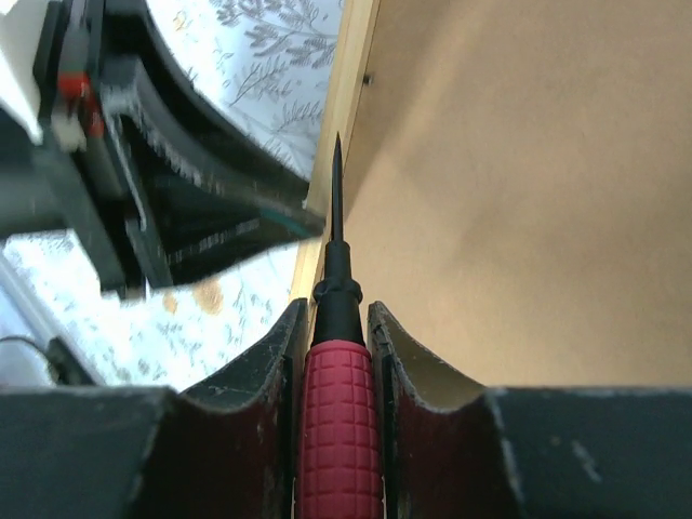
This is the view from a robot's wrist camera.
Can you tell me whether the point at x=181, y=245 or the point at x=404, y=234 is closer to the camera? point at x=181, y=245
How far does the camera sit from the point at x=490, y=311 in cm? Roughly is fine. 19
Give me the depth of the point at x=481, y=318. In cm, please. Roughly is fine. 19
